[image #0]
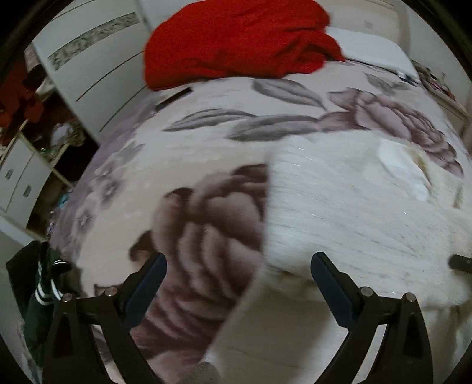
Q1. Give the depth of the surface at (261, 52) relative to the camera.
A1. 40.9 cm

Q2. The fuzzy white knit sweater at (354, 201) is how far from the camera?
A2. 20.4 cm

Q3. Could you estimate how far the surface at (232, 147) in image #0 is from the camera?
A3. 31.9 cm

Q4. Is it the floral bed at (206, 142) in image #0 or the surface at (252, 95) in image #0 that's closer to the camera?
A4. the floral bed at (206, 142) in image #0

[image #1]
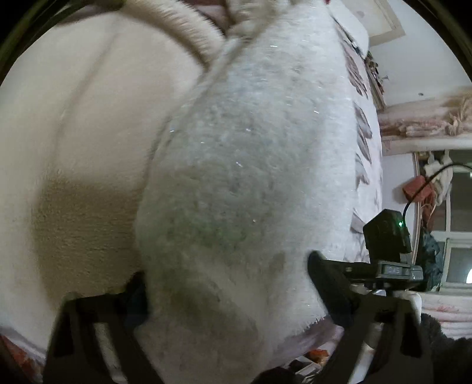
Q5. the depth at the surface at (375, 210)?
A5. 41.3 cm

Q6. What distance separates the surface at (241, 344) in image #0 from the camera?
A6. 15.6 cm

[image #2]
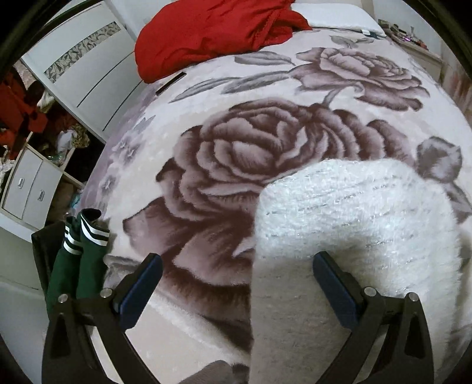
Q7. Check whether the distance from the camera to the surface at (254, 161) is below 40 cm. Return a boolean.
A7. true

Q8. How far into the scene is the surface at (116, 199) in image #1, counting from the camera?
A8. 9.5 cm

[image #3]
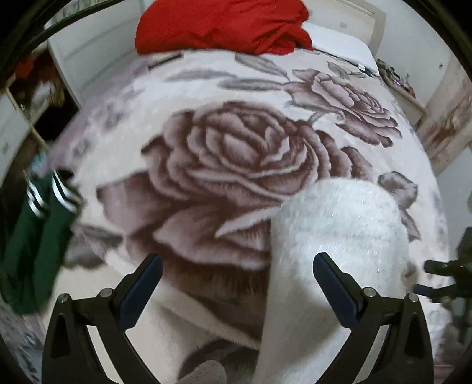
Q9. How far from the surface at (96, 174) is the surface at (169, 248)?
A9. 23.9 cm

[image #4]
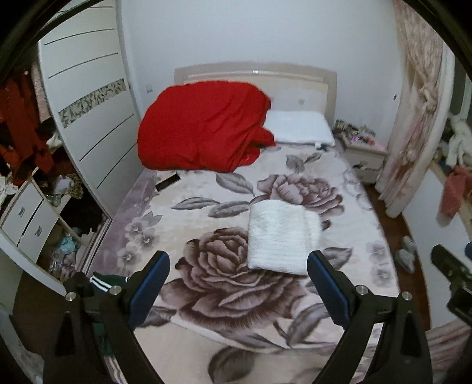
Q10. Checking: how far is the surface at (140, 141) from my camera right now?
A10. 106.2 cm

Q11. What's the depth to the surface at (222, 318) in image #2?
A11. 18.7 cm

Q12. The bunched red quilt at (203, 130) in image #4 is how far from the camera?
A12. 97.4 cm

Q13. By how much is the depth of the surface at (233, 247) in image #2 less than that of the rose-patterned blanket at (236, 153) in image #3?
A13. 8.4 cm

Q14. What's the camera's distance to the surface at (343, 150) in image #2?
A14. 24.3 cm

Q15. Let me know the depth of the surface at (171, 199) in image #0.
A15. 28.0 cm

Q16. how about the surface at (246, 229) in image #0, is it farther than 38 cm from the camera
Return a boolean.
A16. false

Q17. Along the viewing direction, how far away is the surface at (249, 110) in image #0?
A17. 37.8 cm

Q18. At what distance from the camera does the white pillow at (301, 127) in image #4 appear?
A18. 119.8 cm

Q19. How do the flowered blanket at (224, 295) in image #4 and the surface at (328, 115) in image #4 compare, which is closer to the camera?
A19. the flowered blanket at (224, 295) in image #4

